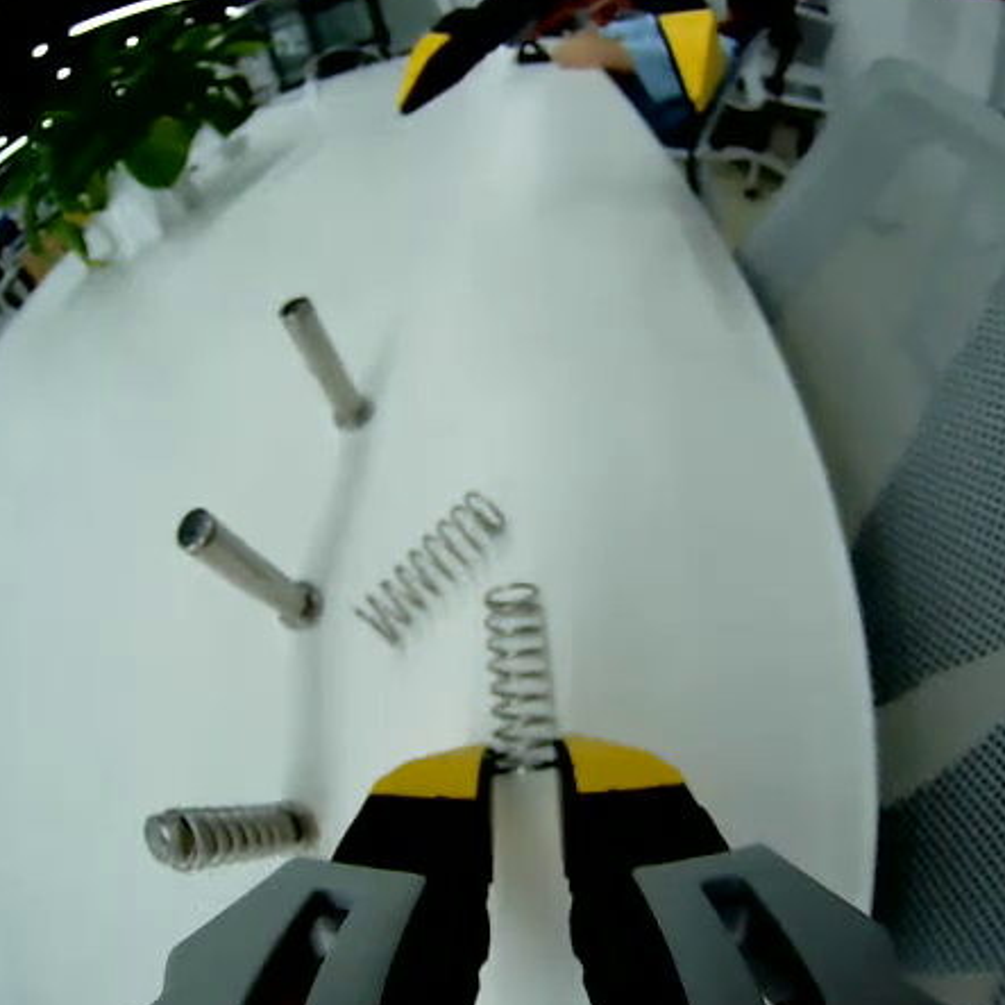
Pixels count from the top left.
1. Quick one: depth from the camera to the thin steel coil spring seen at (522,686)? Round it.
13 cm
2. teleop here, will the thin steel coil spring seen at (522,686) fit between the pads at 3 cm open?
Yes
